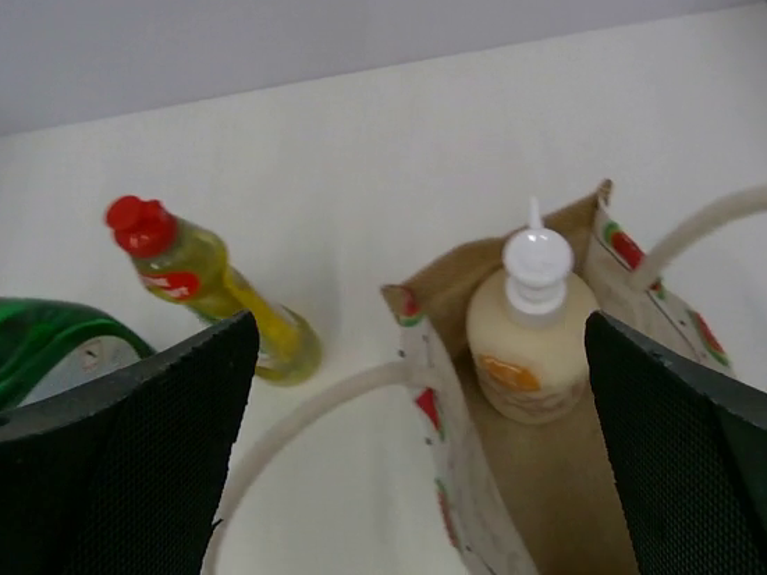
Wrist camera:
Operator: Work out how far left or right the canvas bag located at (526, 494) is from the claw.
Robot: right 6.7 cm
Operator: How far forward of the tool tip is the canvas bag located at (526, 494), along the tool axis?
Robot: 2.5 cm
Operator: left/right distance from the fingertips to the dark green bottle located at (48, 345)
Robot: left 22.4 cm
Operator: How far must I push the gripper forward so the fingertips line up with the dark green bottle located at (48, 345)?
Robot: 8.0 cm
